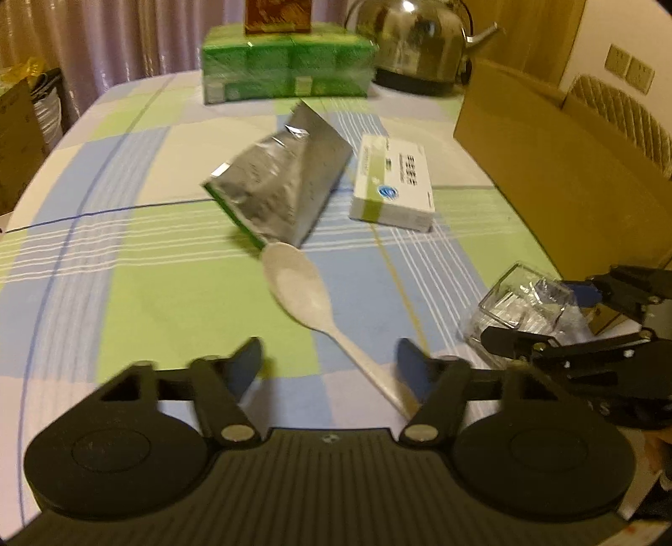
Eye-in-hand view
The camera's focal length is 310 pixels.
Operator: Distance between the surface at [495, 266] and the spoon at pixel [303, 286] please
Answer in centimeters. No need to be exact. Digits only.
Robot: 17
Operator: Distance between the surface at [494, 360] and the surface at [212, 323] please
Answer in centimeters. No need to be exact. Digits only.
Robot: 19
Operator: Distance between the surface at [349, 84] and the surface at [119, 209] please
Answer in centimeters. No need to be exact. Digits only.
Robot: 37
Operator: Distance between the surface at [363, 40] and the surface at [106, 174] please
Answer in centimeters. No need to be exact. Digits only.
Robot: 42
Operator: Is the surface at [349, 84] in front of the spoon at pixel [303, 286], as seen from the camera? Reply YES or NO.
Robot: NO
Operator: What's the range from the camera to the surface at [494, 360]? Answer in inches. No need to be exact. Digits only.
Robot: 7
